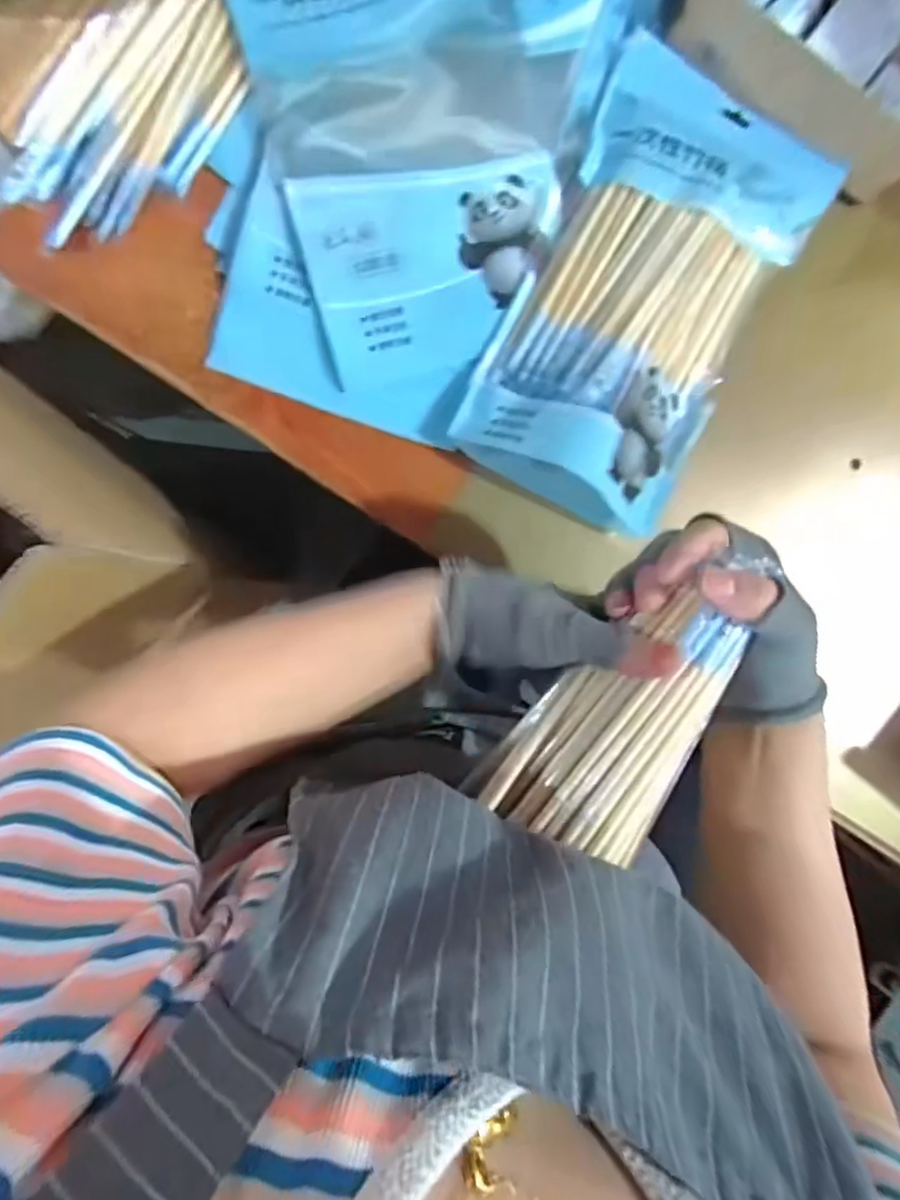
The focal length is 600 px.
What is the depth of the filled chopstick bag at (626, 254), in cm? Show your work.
Edges: (739, 103), (528, 492)
True size: about 32.9 cm
Apparent size = sqrt((739 - 528)^2 + (492 - 103)^2) = 443 px
Distance = focal length * true size / apparent size = 600 * 32.9 / 443 = 44.6 cm
